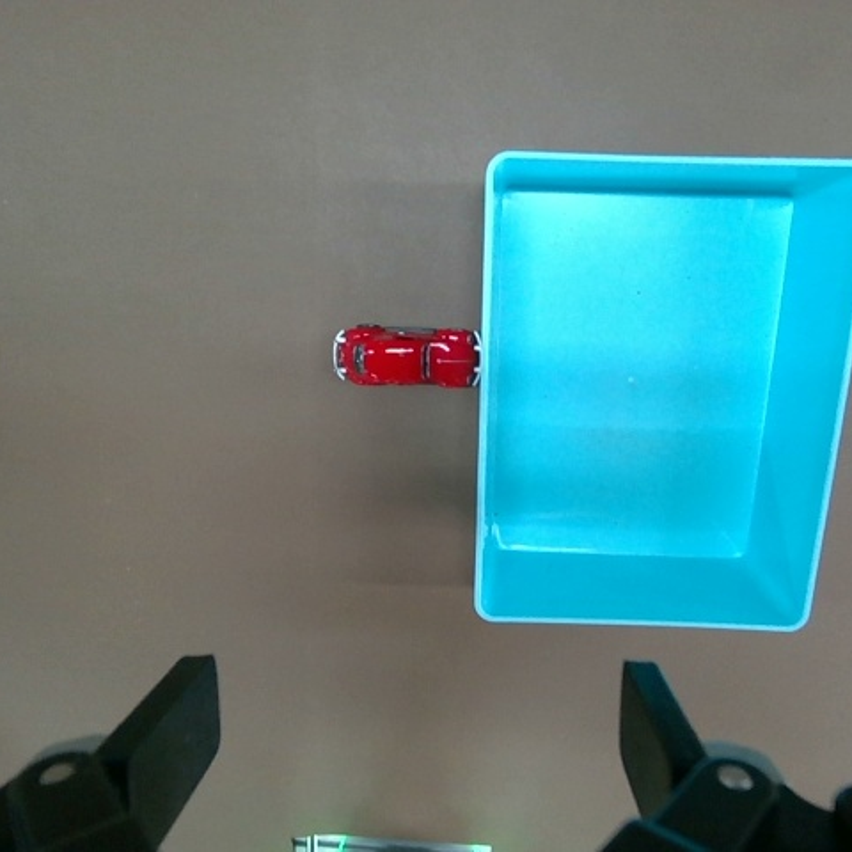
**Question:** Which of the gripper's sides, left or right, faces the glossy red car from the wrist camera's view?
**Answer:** Left

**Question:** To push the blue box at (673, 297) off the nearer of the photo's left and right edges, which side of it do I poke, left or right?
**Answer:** Left

